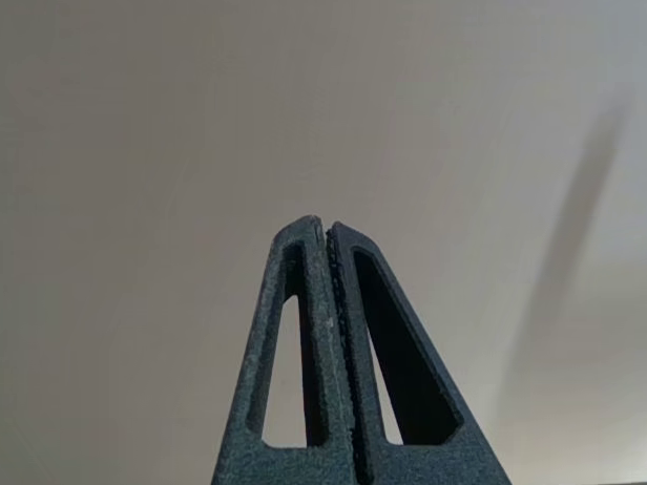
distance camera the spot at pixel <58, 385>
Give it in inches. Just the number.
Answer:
27.6
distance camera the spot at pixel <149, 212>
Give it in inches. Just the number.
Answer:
22.6
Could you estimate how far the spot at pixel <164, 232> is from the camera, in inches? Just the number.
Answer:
23.1
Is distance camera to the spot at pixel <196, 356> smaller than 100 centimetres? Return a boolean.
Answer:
true
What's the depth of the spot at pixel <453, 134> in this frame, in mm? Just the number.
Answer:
555
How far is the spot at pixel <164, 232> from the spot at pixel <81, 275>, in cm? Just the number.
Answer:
9.5
